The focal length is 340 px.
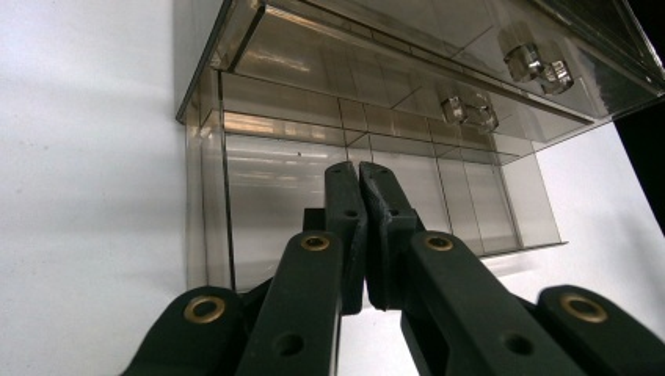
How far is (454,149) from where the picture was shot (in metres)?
0.21

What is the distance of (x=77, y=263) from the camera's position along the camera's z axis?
0.341 ft

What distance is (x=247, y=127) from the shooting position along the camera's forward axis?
0.470 feet

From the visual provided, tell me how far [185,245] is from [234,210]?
0.02 metres

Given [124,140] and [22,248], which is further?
[124,140]

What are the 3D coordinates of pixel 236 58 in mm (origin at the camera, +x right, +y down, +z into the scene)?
(-29, -39, 103)

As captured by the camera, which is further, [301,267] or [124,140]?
[124,140]

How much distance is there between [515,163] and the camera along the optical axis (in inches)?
9.70

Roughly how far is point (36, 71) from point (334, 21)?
4.04 inches

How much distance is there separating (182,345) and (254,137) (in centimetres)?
11.0

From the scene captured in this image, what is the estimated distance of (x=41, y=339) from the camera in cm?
9.4

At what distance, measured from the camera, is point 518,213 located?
242 millimetres

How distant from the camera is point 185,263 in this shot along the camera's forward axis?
12.1cm

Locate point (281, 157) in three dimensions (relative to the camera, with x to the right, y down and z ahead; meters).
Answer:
(-0.023, -0.014, 0.155)

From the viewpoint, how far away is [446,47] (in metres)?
0.12

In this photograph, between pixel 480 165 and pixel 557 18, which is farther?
pixel 480 165
